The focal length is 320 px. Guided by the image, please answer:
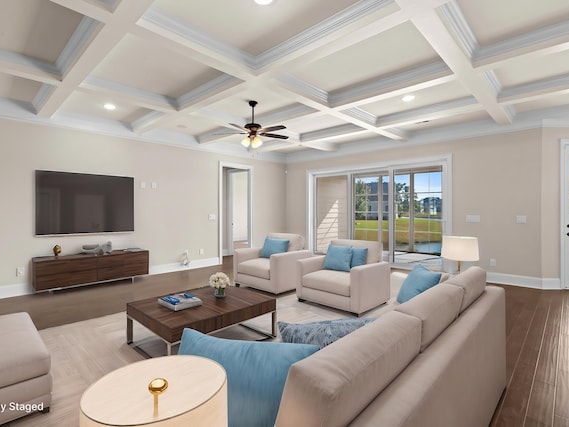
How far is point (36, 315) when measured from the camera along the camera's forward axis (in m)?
3.56

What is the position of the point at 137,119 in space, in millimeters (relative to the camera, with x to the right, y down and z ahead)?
(-2489, -1588, 5305)

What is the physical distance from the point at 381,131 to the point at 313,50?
3.17 meters

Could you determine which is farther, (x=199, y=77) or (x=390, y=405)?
(x=199, y=77)

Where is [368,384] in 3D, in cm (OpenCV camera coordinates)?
(24, 50, 95)

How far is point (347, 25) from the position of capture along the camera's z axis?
2457 millimetres

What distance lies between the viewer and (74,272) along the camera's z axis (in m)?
4.58

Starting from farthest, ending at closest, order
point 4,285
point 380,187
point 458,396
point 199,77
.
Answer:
point 380,187, point 4,285, point 199,77, point 458,396

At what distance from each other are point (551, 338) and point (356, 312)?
178cm

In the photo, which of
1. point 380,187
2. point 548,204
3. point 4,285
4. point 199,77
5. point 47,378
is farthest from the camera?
point 380,187

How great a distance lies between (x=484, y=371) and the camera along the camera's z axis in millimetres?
1726

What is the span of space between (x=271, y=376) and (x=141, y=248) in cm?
537

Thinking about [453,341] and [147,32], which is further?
[147,32]

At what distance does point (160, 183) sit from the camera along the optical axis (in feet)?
19.7

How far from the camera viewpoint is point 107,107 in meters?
4.63

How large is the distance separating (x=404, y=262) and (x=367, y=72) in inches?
163

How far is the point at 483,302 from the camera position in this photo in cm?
194

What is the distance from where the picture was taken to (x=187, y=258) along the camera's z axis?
6.37 meters

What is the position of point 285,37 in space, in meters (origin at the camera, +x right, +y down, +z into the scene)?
(0.00, -1.55, 2.82)

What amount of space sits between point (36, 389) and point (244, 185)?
305 inches

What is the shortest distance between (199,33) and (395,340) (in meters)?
2.78

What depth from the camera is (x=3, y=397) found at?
173 cm

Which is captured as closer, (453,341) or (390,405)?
(390,405)
